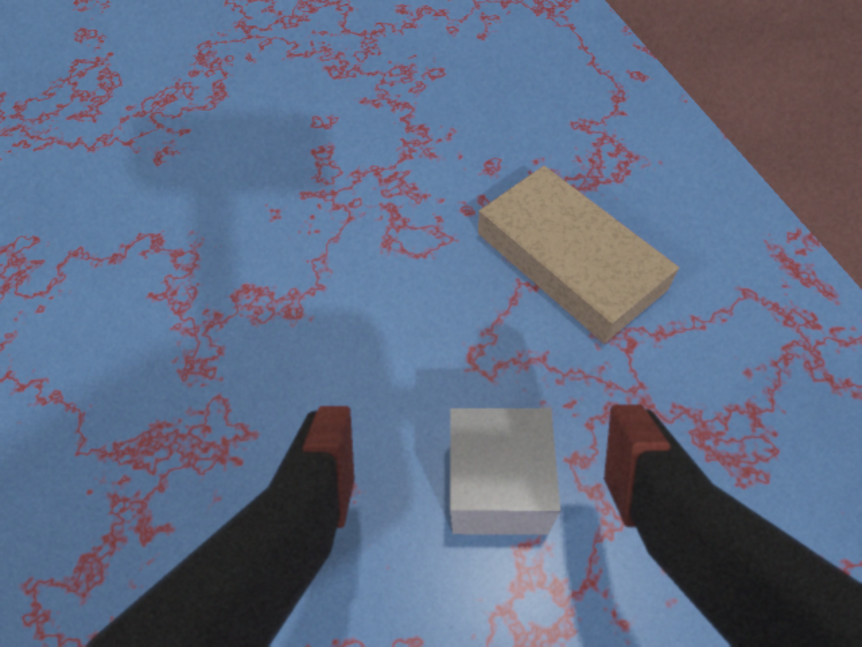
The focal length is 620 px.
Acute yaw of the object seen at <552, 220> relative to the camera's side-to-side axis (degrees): 50 deg
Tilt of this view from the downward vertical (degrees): 31 deg
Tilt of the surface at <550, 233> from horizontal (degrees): 0 deg
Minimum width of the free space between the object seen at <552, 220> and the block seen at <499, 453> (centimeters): 4.3 cm
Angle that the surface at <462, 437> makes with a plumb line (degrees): 90 deg
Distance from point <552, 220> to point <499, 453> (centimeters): 9.7 cm
